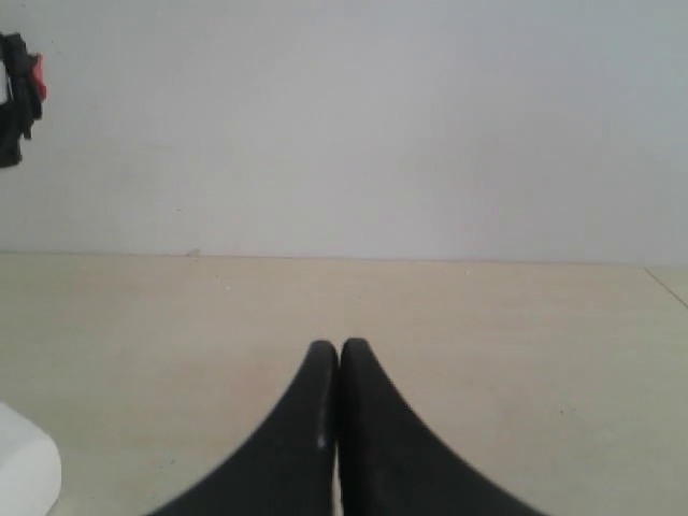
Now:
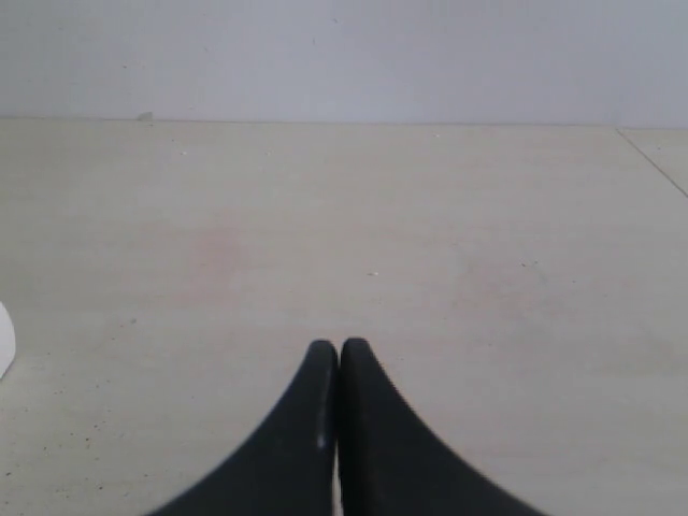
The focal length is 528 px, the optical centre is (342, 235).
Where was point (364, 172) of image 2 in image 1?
[397, 308]
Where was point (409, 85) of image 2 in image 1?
[437, 225]
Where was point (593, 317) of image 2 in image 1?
[636, 471]
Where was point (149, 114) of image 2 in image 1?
[197, 250]
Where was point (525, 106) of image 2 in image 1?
[550, 246]
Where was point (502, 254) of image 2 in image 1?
[537, 398]
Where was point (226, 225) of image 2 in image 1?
[263, 361]
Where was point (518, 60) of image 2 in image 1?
[540, 204]
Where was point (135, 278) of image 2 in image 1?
[176, 417]
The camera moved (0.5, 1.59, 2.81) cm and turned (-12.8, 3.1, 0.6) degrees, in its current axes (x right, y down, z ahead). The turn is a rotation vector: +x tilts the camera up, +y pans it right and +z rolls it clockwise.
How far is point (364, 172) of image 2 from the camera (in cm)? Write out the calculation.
Same point in image 1: (397, 308)
Lens distortion: small
Corrected for the turn = (397, 308) rotated by (12.8, -3.1, -0.6) degrees = (368, 189)
Disparity in y = 189 - 172 = 17 px
Pixels from centre = 189 - 235 = -46 px
Depth = (focal length · move down - pixels from centre · move ahead) / disparity = (528 · 1.59 - (-46) · 2.81) / 17 = (839.52 - (-129.26)) / 17 = 968.78 / 17 = 57.0 cm
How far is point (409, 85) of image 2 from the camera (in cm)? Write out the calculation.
Same point in image 1: (437, 225)
Lens distortion: small
Corrected for the turn = (437, 225) rotated by (12.8, -3.1, -0.6) degrees = (409, 104)
Disparity in y = 104 - 85 = 19 px
Pixels from centre = 104 - 235 = -131 px
Depth = (focal length · move down - pixels from centre · move ahead) / disparity = (528 · 1.59 - (-131) · 2.81) / 19 = (839.52 - (-368.11)) / 19 = 1207.63 / 19 = 63.6 cm
